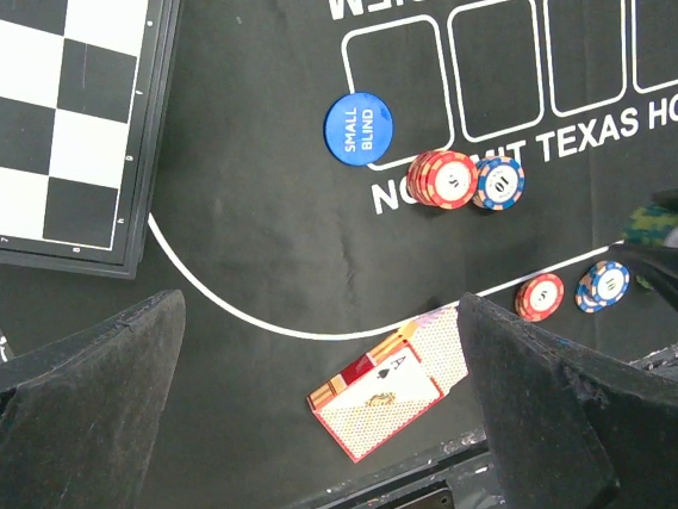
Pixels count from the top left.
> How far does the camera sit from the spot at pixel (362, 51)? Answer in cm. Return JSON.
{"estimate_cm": 30.9}
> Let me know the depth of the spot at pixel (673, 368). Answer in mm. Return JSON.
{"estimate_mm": 498}
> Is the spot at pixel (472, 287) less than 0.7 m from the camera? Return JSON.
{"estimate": true}
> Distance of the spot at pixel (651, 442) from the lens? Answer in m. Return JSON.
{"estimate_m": 0.064}
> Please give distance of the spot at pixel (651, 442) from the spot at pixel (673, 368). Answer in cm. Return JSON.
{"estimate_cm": 54.2}
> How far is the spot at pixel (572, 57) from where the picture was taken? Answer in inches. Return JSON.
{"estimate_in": 14.0}
